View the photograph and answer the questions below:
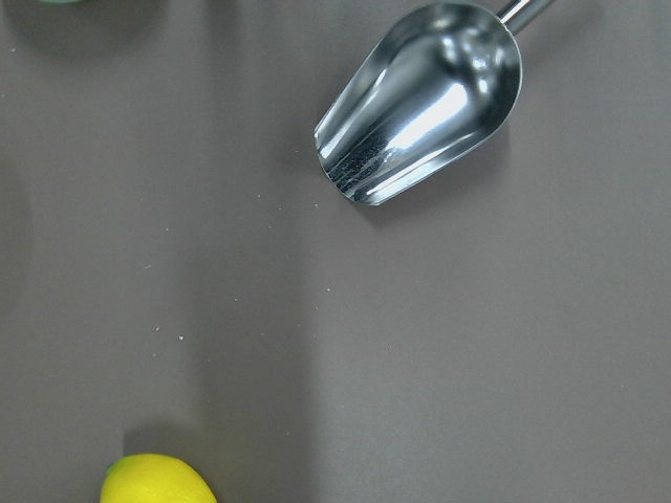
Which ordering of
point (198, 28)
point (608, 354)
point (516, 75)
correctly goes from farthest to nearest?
point (198, 28)
point (608, 354)
point (516, 75)

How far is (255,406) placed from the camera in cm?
36.2

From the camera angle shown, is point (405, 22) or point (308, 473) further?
point (308, 473)

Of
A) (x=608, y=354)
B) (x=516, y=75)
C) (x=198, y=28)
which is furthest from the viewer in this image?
(x=198, y=28)

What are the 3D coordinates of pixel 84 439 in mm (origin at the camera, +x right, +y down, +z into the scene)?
(-195, 147, 374)

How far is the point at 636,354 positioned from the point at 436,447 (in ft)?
0.509

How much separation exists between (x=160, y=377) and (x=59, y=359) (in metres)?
0.083

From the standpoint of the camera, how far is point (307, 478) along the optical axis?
0.360 meters

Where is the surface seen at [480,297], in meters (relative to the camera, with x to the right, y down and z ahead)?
(0.103, 0.034, 0.347)

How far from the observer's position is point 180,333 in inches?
14.44

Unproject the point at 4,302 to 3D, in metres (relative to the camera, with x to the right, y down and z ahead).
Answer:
(-0.260, 0.041, 0.379)

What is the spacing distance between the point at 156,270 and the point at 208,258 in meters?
0.041

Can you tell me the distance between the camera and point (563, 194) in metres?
0.342

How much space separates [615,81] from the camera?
1.109 ft

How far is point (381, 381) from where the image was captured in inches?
13.94

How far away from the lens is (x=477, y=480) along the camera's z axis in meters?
0.349

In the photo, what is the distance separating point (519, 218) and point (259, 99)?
20.8cm

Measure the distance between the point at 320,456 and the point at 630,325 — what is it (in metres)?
0.241

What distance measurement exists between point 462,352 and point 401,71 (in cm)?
20.0

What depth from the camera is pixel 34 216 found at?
376 mm

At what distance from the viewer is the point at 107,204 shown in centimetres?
37.1

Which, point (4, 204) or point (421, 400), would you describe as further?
point (4, 204)

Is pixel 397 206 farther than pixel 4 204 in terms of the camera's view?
No
